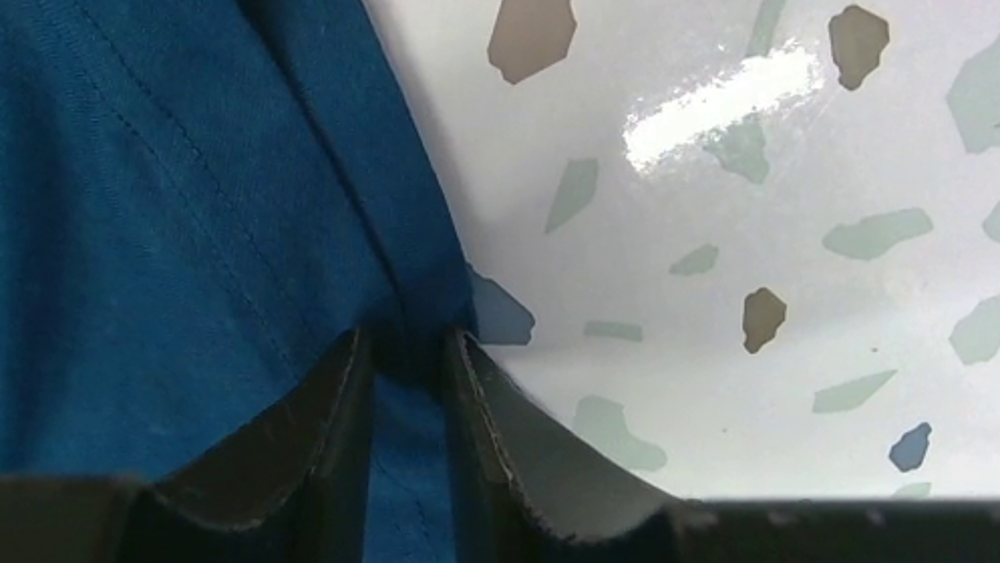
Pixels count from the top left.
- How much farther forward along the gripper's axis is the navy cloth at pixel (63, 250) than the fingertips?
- approx. 0.014 m
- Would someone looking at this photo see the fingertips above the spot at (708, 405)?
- yes
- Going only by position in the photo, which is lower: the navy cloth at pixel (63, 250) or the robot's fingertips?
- the robot's fingertips
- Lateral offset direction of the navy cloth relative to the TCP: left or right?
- left
